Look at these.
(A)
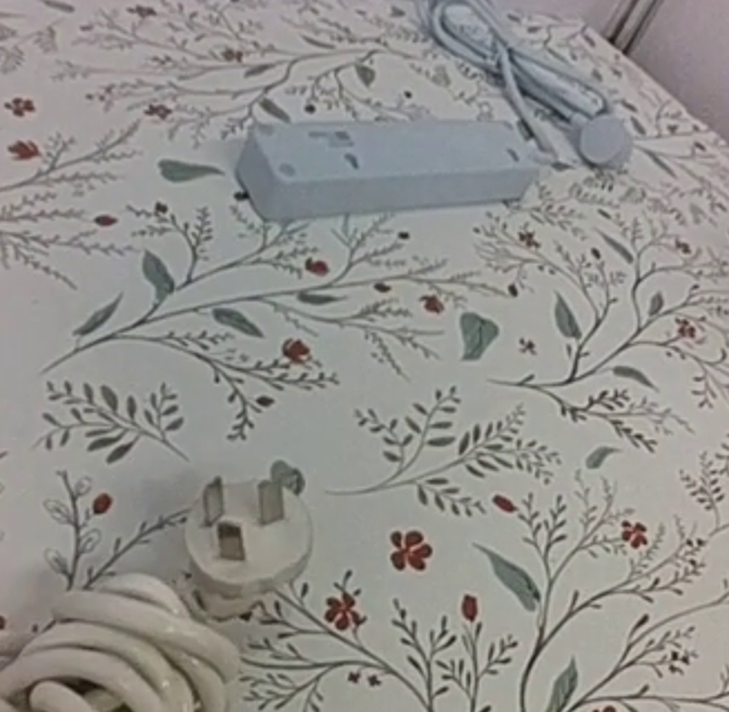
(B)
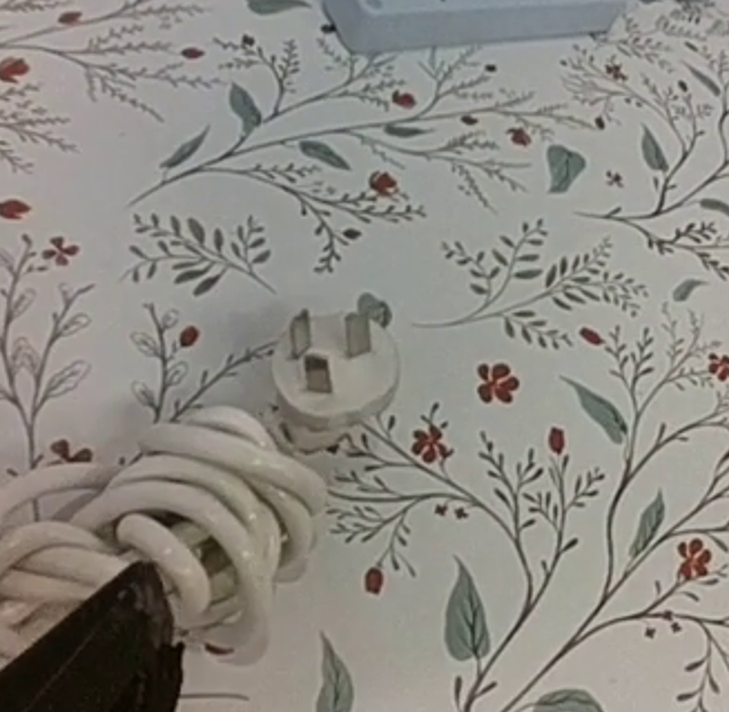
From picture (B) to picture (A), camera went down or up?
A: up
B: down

A

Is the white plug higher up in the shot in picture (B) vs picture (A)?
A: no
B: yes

B

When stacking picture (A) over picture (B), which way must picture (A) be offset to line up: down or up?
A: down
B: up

B

